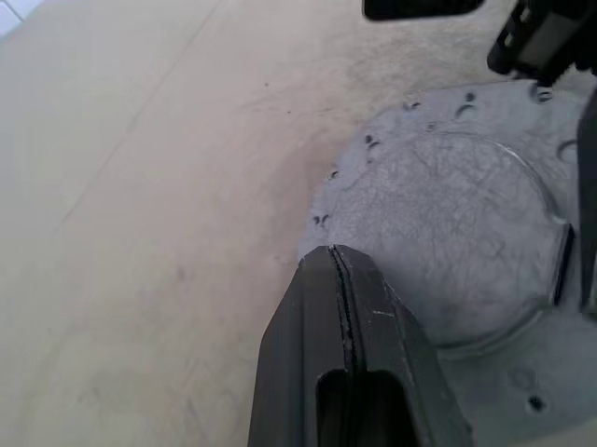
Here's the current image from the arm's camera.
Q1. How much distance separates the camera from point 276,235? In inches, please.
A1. 6.1 in.

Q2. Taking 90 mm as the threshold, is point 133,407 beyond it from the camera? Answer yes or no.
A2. Yes.

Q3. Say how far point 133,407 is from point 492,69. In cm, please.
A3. 17.5 cm.

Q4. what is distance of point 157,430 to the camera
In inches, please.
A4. 4.9 in.

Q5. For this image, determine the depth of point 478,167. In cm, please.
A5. 9.7 cm.

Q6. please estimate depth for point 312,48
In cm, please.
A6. 23.1 cm.

